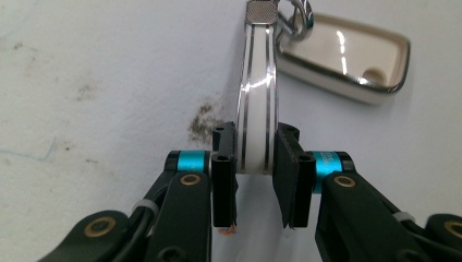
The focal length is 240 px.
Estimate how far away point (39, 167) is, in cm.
12.7
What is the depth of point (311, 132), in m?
0.13
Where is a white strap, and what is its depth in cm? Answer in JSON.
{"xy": [256, 98], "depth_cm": 9.7}
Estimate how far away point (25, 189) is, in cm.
12.4
